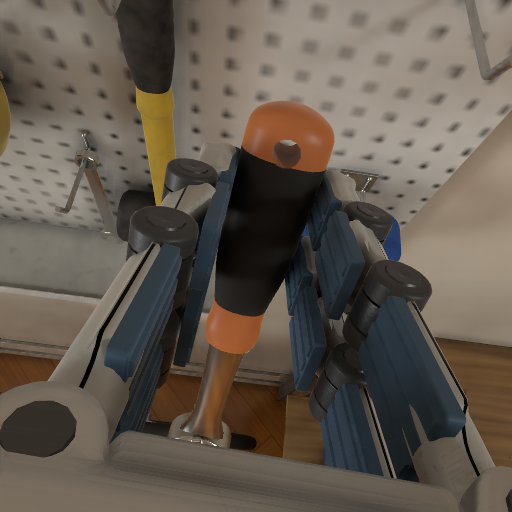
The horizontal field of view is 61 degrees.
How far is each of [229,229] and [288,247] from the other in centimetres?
2.2

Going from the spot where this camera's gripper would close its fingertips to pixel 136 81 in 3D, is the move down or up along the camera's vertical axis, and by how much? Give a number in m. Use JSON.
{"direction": "up", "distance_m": 0.111}

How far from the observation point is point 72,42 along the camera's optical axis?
0.999ft

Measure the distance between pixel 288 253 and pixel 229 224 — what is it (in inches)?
0.92

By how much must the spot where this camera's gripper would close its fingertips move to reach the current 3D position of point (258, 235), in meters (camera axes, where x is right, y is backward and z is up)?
(-0.002, 0.000, 0.002)

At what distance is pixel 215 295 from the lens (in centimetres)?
17.3

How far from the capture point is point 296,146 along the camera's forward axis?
151 mm

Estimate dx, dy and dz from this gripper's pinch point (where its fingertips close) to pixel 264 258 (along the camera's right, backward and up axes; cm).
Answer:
(0.1, -0.5, -0.6)

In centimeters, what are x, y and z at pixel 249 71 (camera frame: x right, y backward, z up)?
(-0.5, -31.2, 13.3)

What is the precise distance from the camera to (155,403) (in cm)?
163.0

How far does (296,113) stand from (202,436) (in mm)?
165

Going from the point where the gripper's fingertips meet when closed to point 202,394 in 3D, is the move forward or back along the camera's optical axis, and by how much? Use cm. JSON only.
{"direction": "forward", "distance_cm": 5.5}

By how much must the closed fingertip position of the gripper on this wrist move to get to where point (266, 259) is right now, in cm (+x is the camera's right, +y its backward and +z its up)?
(0.1, -0.5, -0.6)

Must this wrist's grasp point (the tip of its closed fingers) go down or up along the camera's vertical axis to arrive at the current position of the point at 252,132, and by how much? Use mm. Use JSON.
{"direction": "up", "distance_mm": 33}

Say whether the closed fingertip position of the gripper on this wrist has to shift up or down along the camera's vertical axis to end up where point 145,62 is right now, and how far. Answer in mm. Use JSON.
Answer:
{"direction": "up", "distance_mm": 115}

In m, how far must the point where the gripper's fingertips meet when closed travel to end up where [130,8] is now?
0.173

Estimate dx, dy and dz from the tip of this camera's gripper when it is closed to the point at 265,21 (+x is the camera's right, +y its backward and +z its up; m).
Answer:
(0.004, -0.126, 0.143)

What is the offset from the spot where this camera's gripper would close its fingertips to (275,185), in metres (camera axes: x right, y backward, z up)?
(0.004, 0.010, 0.018)

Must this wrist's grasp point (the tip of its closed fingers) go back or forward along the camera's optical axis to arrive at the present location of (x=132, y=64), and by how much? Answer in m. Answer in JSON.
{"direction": "forward", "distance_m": 0.125}

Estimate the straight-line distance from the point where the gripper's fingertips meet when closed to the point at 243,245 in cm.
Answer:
0.8
